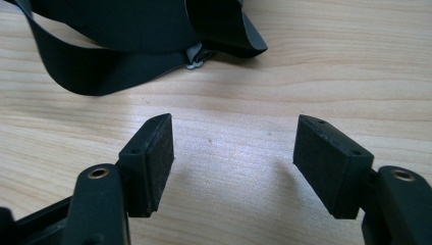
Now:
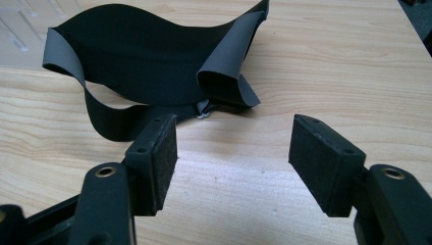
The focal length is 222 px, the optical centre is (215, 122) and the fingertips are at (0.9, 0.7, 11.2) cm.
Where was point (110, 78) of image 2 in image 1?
[74, 14]
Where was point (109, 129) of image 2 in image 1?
[74, 81]
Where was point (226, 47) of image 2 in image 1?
out of view
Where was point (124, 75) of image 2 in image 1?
[94, 13]
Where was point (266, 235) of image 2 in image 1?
[274, 211]
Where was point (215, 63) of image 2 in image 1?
out of view
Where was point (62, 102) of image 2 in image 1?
[16, 49]
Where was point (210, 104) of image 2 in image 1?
[203, 49]
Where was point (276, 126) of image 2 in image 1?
[286, 79]
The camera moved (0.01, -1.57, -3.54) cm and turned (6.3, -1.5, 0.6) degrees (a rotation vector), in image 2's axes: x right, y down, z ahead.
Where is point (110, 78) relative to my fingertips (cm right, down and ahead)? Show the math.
Same point in image 1: (74, 14)
Lens distortion: small
Corrected for the turn = (74, 14) rotated by (-6.3, 1.5, -0.6) degrees = (87, 46)
Shift in y = 46 - 78 = -32 px
Pixels from centre = 46 - 122 = -76 px
Depth = (focal length × move down - pixels from centre × move ahead) / shift = (222 × (-1.57) - (-76) × (-3.54)) / (-32) = (-348.54 - 269.04) / (-32) = -617.58 / (-32) = 19.3 cm
Right of the camera = (x - centre x) × depth / focal length = (110 - 215) × 19.3 / 222 = -9.1 cm
Down from the camera = (y - centre y) × depth / focal length = (78 - 122) × 19.3 / 222 = -3.8 cm
From the fingertips = (right, down, depth) - fingertips = (-9.1, -3.8, 19.3) - (0.9, 0.7, 11.2) = (-10.0, -4.5, 8.1) cm
Would the fingertips close on that exact spot? no
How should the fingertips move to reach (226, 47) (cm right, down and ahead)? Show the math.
Same point in image 1: out of view, so can't triangulate
Estimated depth ≈ 14.2 cm
Right of the camera = (x - centre x) × depth / focal length = (226 - 215) × 14.2 / 222 = 0.7 cm
Down from the camera = (y - centre y) × depth / focal length = (47 - 122) × 14.2 / 222 = -4.8 cm
From the fingertips = (right, down, depth) - fingertips = (0.7, -4.8, 14.2) - (0.9, 0.7, 11.2) = (-0.2, -5.5, 3.0) cm
Would the fingertips close on that exact spot? no
